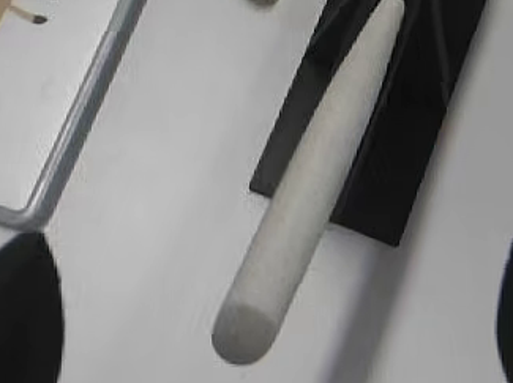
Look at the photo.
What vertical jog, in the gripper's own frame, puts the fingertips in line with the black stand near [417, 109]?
8.2 cm down.
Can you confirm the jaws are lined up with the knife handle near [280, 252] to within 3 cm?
No.
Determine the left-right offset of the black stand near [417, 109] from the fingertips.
7.3 cm to the right.
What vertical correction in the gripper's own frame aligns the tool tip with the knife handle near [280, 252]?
5.5 cm down.
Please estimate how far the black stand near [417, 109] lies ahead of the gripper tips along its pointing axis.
26.2 cm.
